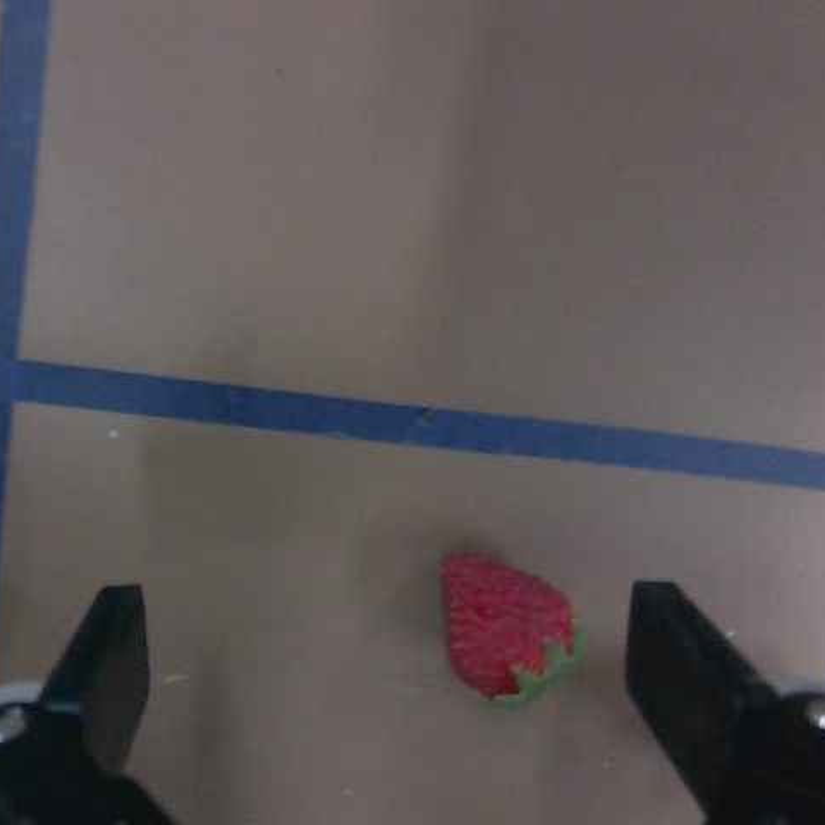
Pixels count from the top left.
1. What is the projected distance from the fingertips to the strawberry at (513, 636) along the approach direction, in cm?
Something like 2.2cm.
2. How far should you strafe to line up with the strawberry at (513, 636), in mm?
31mm right.
